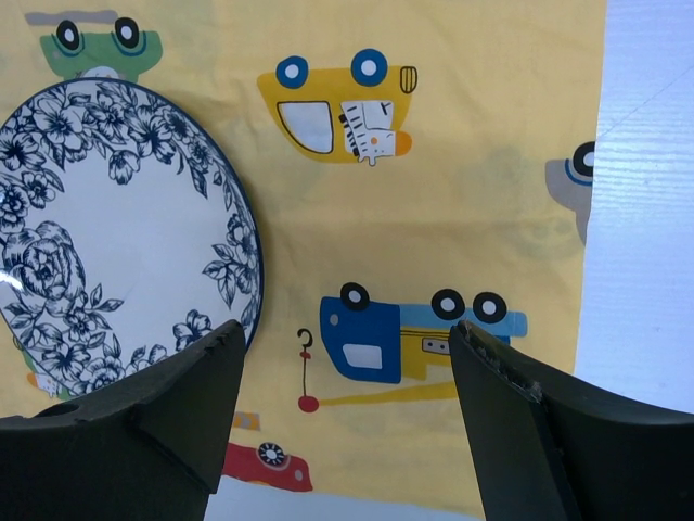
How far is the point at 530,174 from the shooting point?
217 mm

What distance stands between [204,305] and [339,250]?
0.324ft

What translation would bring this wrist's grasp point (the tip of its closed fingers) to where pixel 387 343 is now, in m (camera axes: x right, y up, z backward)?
(0.023, -0.024, -0.104)

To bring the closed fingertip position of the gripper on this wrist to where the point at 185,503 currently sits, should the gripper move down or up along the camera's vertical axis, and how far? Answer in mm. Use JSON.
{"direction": "down", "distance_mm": 31}

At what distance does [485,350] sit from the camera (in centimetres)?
11.3

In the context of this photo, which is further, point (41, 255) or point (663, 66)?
point (41, 255)

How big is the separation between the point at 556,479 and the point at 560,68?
197 millimetres

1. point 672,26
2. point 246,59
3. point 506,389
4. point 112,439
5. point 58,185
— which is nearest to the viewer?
point 112,439

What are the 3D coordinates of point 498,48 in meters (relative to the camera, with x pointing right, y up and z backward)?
(0.072, 0.106, -0.209)

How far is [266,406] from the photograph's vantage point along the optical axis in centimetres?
28.4

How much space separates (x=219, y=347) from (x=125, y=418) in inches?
1.91

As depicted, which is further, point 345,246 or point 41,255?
point 41,255

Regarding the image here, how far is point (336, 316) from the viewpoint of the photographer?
0.257 m

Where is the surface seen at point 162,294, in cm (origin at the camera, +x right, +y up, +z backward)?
(-12.7, -2.1, -28.3)

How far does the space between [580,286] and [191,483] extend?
0.667ft

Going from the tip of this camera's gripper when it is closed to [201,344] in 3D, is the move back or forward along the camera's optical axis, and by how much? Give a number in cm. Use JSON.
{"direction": "back", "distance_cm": 2.8}

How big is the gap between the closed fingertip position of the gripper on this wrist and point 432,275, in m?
0.103

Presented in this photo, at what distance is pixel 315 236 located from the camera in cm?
25.1

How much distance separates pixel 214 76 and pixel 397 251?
0.484 ft

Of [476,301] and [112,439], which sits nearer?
[112,439]

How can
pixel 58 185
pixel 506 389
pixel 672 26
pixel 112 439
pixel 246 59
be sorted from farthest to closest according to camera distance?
pixel 58 185, pixel 246 59, pixel 672 26, pixel 506 389, pixel 112 439

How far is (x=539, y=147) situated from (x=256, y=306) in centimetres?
17.6

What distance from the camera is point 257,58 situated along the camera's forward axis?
0.784 ft

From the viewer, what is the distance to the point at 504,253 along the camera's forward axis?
8.96 inches

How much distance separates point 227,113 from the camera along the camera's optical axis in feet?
0.819

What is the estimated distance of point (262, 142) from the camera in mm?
248

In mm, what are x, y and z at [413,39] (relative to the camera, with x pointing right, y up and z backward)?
(31, 115, -217)
